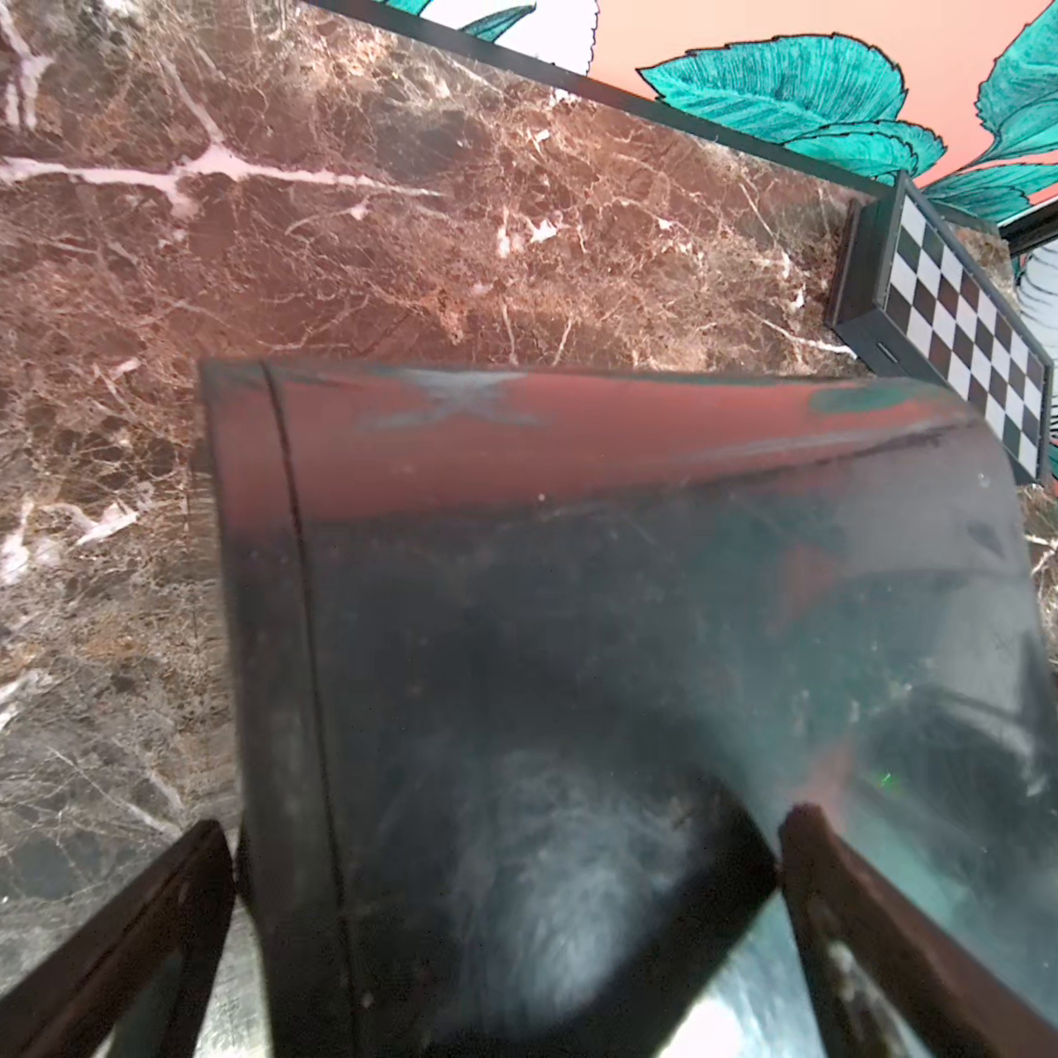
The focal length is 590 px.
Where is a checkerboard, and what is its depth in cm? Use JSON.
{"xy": [920, 314], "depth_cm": 43.9}
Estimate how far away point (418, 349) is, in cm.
28.6
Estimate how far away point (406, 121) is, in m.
0.298
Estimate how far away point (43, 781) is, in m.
0.199
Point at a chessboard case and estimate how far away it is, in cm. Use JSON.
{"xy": [862, 321], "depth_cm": 42.7}
